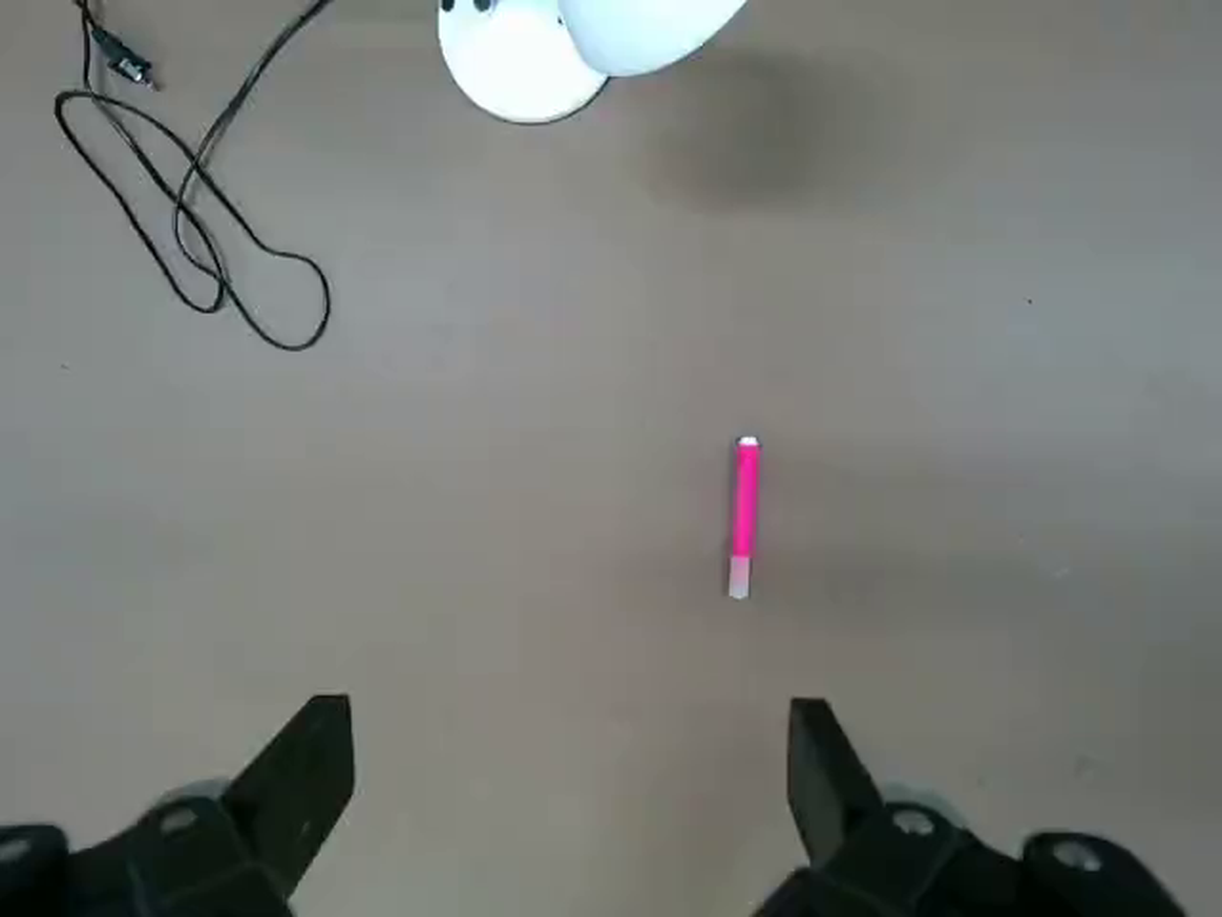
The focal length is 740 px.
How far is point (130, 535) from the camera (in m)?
0.628
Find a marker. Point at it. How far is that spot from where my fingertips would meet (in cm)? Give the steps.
Where the fingertips would meet: at (575, 709), depth: about 15.6 cm
Marker: at (741, 518), depth: about 59.5 cm
Ahead = object depth - fingertip depth = 59.5 - 15.6 = 43.9 cm
Right of the fingertips: about 11.0 cm
Down from the fingertips: about -1.1 cm
Straight-line distance = sqrt(ahead^2 + right^2 + down^2) = sqrt(43.9^2 + 11.0^2 + (-1.1)^2) = 45.3 cm
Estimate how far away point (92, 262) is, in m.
0.601
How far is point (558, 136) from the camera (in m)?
0.577
